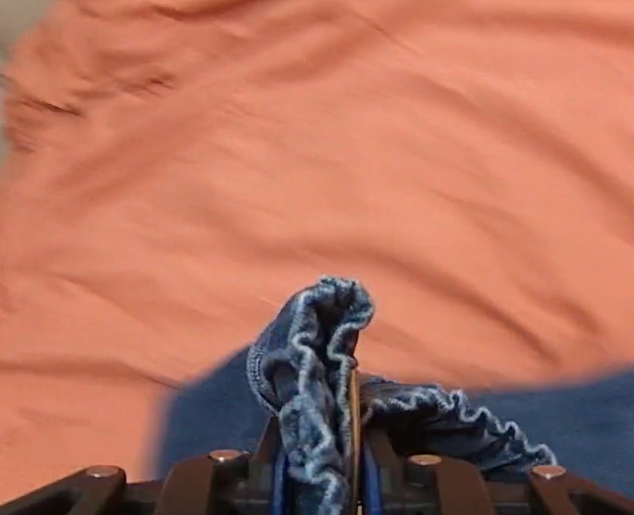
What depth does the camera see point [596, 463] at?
246 millimetres or so.
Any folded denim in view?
yes
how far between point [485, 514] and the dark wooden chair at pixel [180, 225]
I can't spot any dark wooden chair.
